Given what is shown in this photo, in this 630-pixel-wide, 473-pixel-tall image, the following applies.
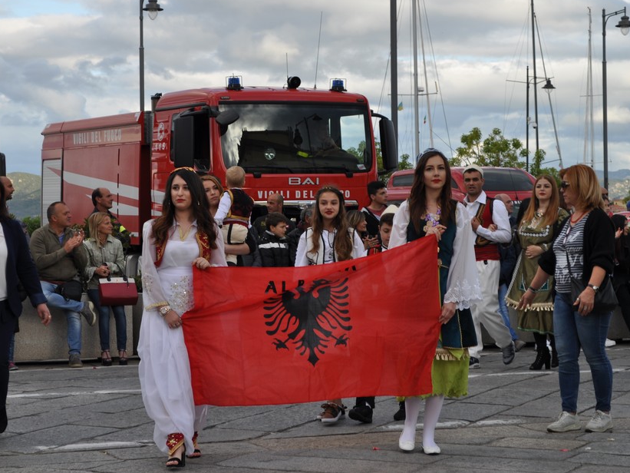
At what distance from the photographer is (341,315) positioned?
7.57 m

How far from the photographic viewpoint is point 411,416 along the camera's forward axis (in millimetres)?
7366

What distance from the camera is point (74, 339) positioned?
1252cm

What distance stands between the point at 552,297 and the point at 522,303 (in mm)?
2361

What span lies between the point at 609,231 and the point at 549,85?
42.6 m

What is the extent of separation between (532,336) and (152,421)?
660cm

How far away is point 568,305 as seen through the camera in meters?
7.96

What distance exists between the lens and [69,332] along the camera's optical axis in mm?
12543

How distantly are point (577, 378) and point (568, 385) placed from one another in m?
0.08

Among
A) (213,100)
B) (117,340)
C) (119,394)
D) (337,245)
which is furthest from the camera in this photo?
(213,100)

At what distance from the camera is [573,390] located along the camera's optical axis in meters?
7.96

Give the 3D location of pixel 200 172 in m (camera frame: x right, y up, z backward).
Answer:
(-1.49, 0.83, -15.13)

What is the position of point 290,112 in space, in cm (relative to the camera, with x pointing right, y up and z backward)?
(-38, 190, -1784)

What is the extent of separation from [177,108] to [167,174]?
111cm

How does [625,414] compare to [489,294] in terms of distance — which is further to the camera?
[489,294]

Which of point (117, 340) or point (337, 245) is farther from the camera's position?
point (117, 340)

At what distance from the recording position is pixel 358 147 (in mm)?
18311

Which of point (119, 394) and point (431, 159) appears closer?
point (431, 159)

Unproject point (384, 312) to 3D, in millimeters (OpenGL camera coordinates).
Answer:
(447, -494, -7540)

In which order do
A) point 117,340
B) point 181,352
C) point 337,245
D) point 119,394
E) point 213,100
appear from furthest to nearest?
point 213,100 > point 117,340 > point 119,394 > point 337,245 > point 181,352

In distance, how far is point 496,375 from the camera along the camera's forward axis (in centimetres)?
1087

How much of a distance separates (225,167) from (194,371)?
33.0ft

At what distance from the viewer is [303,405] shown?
9.24 m
